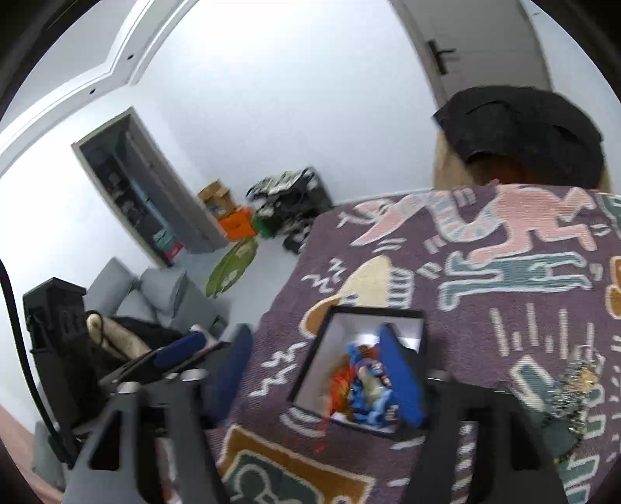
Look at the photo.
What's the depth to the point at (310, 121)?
148.7 cm

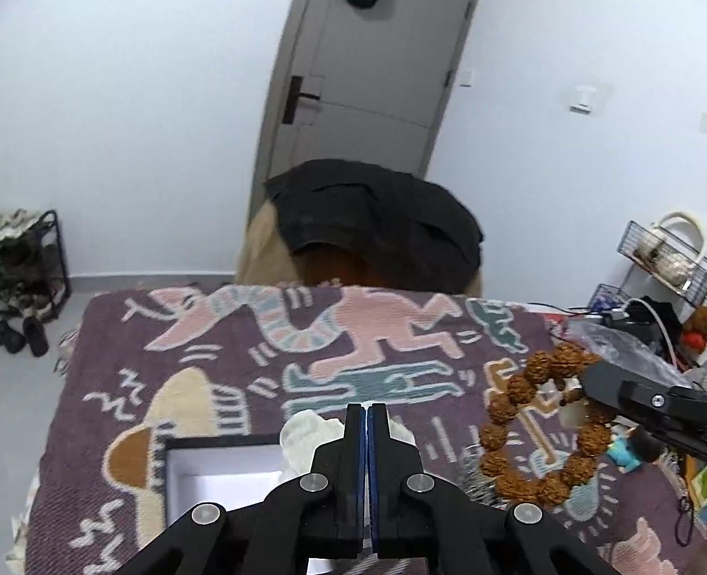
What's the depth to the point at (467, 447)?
33.6 cm

